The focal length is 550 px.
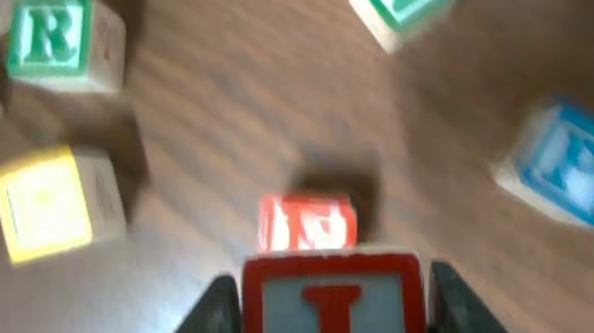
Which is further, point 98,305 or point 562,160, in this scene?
point 98,305

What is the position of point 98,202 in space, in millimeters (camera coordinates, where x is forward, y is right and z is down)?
(200, -71, 12)

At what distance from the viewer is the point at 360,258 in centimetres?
8.9

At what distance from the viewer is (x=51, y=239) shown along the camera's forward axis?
0.191 m

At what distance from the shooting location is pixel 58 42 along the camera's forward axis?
0.635ft

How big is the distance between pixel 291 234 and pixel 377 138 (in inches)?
2.14

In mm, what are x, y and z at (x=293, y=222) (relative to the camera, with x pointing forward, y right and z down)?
(182, -1, 18)

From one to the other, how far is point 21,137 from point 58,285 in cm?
6.1

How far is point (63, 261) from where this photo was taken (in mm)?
222

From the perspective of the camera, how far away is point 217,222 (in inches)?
8.51

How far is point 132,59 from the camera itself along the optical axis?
0.728 feet

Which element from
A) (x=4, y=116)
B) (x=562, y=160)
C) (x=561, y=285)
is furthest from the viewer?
(x=4, y=116)

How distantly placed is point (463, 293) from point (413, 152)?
13.2 centimetres

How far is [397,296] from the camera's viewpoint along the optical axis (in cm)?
8.7

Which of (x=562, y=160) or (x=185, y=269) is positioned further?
(x=185, y=269)

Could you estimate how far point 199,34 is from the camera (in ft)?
0.720

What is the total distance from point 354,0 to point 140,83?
92 millimetres

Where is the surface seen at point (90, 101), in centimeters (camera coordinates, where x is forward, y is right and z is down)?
(22.3, -8.4, -2.7)

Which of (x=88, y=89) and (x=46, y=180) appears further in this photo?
(x=88, y=89)

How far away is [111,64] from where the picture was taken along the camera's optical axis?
0.693ft

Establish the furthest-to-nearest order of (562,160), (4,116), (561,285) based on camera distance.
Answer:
(4,116)
(561,285)
(562,160)

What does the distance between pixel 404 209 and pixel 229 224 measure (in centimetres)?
6.8

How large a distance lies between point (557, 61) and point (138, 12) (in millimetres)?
169
